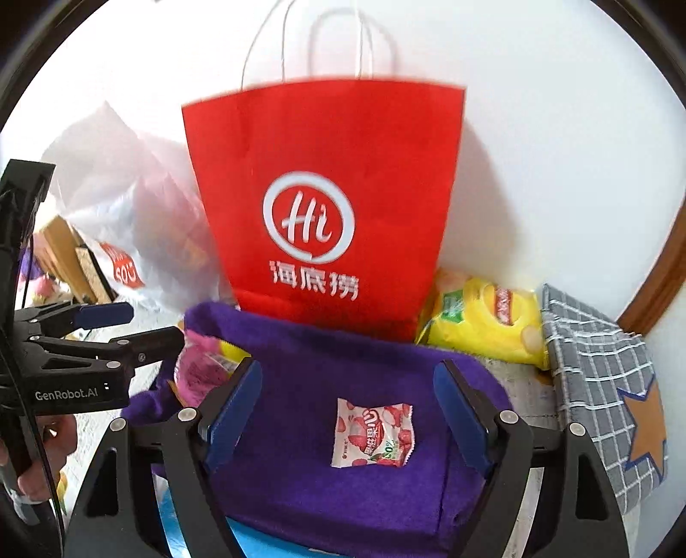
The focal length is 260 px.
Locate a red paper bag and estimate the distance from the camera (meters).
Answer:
[325,171], 0.179 meters

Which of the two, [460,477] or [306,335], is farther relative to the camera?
[306,335]

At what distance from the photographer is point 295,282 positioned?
26.6 centimetres

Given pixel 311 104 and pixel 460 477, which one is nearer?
pixel 311 104

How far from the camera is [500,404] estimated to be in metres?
0.218

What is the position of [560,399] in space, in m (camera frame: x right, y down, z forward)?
(0.231, 0.117, 0.201)

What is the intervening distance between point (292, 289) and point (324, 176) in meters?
0.130

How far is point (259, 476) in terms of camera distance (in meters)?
0.187

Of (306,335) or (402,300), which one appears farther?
(306,335)

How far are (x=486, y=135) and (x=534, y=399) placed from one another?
0.992 feet

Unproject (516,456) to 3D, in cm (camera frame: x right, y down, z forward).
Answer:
(4.6, 4.6, 5.1)

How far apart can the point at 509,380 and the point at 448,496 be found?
160mm

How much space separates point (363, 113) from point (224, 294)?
287 millimetres

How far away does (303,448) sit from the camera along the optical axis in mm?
212

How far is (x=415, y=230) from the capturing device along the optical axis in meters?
0.192

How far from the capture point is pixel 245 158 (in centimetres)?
18.4

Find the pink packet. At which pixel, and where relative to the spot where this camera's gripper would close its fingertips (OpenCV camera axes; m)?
(201,368), offset (-0.134, 0.033, 0.076)

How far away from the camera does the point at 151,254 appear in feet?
0.796

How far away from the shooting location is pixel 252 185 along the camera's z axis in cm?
20.1

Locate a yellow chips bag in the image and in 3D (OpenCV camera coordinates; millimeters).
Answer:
(484, 326), at (156, 39, 274)

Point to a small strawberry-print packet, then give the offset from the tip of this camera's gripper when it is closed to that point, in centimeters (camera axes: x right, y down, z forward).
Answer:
(373,434), offset (2.1, 8.7, 7.8)

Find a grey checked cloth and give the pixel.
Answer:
(600,378)
